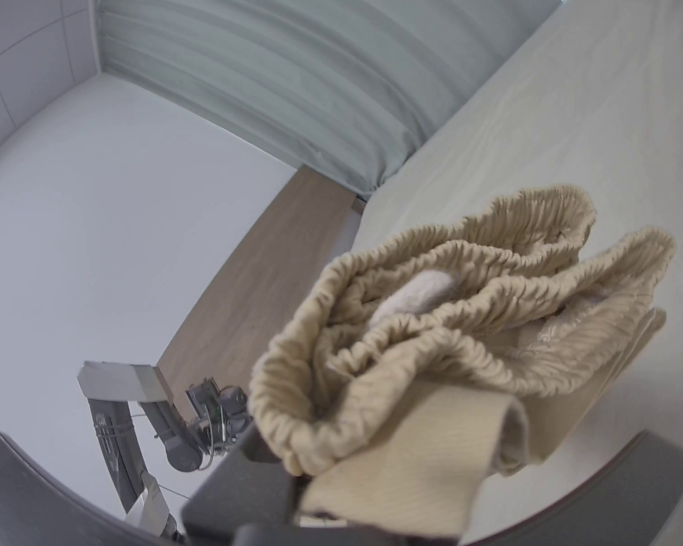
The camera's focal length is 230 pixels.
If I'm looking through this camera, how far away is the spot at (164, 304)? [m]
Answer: Depth: 0.821 meters.
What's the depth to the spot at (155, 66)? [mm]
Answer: I'd estimate 901 millimeters.
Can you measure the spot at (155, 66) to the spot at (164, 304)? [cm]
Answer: The distance is about 156.1 centimeters.
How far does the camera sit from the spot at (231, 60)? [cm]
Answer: Close to 87.7 centimeters.
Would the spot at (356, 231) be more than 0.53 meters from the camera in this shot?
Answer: yes
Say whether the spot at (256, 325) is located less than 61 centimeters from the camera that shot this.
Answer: no
